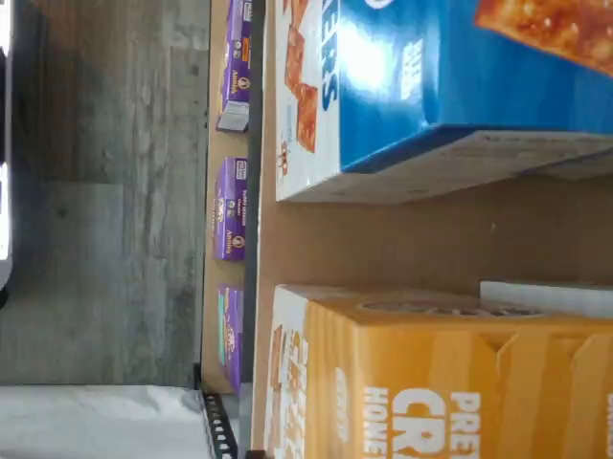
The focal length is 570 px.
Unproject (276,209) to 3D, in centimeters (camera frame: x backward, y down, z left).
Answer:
(-32.6, -1.7, 2.2)

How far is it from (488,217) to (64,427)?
0.810m

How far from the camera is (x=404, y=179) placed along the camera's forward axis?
0.217 metres

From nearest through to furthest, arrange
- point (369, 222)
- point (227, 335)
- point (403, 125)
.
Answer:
point (403, 125) → point (369, 222) → point (227, 335)

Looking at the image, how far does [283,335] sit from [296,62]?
0.128 meters

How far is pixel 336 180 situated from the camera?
0.725 ft

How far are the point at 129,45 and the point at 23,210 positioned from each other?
1.089ft

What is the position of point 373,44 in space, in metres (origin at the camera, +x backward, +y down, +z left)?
(-0.168, -0.057, -0.017)

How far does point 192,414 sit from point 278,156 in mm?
710

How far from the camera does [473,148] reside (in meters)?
0.149

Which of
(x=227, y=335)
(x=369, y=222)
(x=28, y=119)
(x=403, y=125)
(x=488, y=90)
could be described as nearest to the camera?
(x=488, y=90)

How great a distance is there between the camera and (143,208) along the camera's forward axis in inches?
39.33

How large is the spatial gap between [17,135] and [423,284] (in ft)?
2.779

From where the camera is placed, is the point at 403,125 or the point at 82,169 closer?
the point at 403,125

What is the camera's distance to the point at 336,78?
203mm

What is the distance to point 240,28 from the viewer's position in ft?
2.541

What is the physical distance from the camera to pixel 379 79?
0.530 feet

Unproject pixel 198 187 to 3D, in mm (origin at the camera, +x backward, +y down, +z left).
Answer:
(-1023, -92, 205)

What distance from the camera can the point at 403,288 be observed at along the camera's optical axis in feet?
1.040

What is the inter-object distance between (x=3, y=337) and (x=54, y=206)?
22.6cm

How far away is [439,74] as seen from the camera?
0.413ft

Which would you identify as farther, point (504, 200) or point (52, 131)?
point (52, 131)

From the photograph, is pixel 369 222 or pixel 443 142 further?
pixel 369 222
